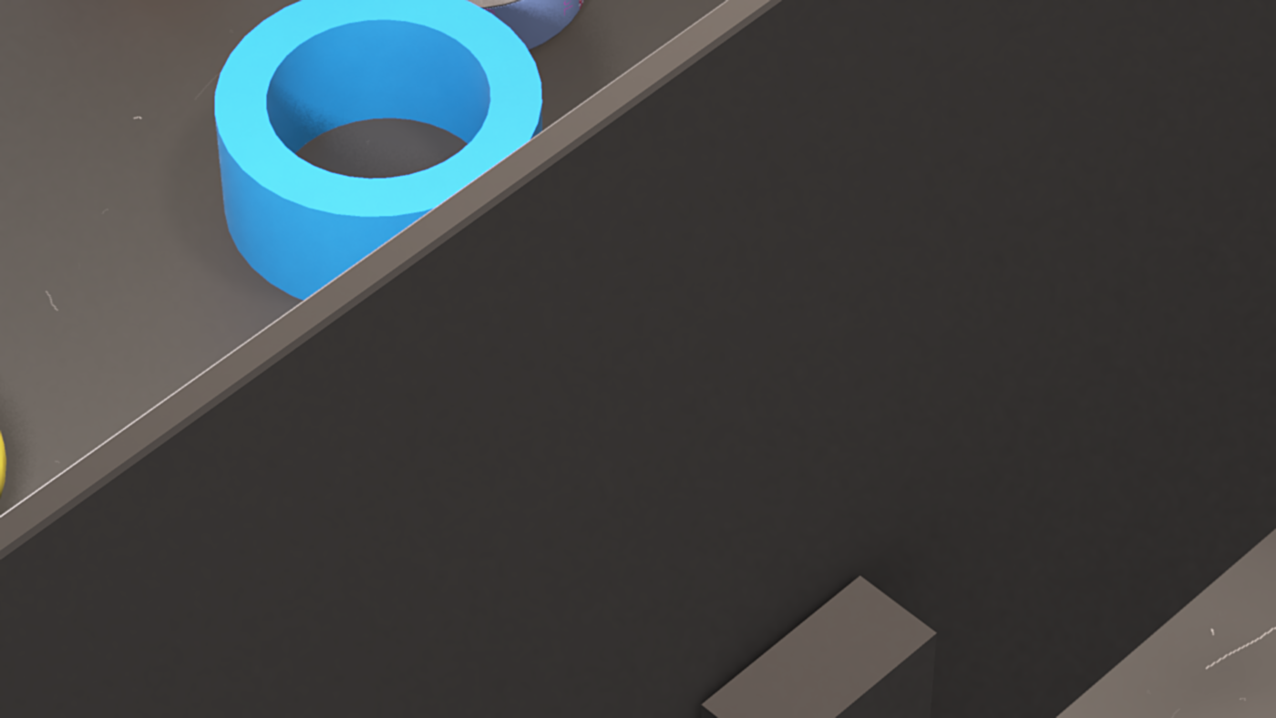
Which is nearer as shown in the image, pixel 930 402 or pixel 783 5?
pixel 783 5

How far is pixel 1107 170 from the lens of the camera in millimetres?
1079

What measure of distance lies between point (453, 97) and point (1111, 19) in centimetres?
56.4

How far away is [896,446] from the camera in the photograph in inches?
42.36

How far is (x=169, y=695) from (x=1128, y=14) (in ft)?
0.96

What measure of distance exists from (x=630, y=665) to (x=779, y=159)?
14.0 cm

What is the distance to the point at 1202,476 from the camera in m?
1.23

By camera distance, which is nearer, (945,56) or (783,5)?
(783,5)

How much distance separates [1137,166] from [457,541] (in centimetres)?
23.0

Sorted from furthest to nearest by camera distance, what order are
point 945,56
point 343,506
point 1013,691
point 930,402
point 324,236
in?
point 324,236, point 1013,691, point 930,402, point 945,56, point 343,506

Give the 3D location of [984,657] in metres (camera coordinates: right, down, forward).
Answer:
(0.091, 0.078, 1.185)

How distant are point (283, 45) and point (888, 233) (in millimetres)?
570

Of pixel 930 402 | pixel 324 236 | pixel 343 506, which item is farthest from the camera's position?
pixel 324 236

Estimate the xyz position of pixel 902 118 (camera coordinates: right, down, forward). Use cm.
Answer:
(5.8, -5.2, 98.8)

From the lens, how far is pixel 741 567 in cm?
105.0

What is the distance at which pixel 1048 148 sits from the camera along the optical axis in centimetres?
104.9

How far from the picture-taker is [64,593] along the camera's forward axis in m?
0.85

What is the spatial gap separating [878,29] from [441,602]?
152 millimetres

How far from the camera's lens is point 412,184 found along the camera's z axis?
1.50m

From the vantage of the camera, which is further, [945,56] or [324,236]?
[324,236]

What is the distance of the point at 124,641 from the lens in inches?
34.28

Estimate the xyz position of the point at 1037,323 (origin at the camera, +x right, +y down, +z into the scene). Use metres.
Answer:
(0.097, -0.008, 1.096)

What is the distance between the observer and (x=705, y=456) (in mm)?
1007
